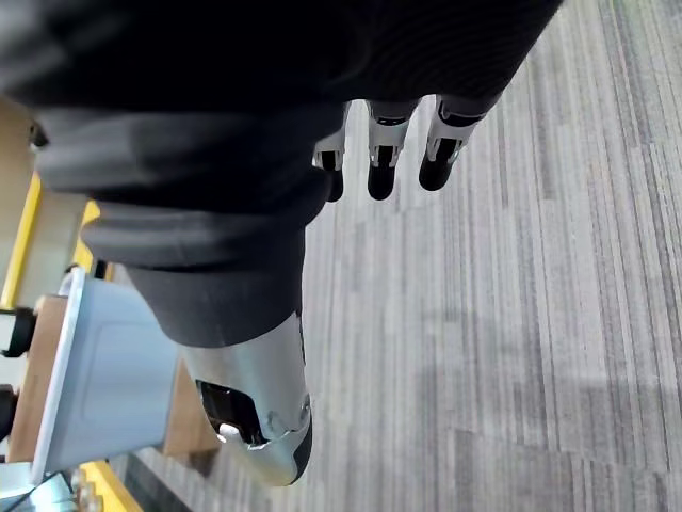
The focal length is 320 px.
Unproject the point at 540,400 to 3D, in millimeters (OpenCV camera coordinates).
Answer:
(334, 214, 520)

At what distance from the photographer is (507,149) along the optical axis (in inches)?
24.96

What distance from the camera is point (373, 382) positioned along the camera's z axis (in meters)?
0.749

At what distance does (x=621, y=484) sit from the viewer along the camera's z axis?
0.434 metres

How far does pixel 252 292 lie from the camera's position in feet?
0.211

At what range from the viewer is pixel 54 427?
31.07 inches

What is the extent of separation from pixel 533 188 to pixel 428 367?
39.3 cm

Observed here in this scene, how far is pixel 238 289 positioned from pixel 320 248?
90.6 cm

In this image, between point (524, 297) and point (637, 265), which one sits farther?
point (524, 297)

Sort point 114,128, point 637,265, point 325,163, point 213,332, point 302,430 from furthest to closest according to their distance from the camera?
1. point 637,265
2. point 325,163
3. point 302,430
4. point 213,332
5. point 114,128

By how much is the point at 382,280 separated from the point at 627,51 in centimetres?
59.4

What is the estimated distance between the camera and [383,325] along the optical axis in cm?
75.9

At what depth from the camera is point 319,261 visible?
3.145 feet

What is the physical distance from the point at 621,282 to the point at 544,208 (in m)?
0.166

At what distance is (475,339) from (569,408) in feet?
0.550

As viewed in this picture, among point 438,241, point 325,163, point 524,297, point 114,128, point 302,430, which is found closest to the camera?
point 114,128

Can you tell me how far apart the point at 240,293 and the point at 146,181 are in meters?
0.025

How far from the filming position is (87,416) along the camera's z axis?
0.845 meters

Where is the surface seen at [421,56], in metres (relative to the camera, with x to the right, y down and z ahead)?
(0.017, -0.040, 0.062)

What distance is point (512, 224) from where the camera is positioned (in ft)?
1.980

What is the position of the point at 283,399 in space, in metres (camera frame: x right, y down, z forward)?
(-0.013, 0.034, 0.083)

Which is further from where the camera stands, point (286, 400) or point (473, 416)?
point (473, 416)

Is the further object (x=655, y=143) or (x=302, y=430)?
(x=655, y=143)
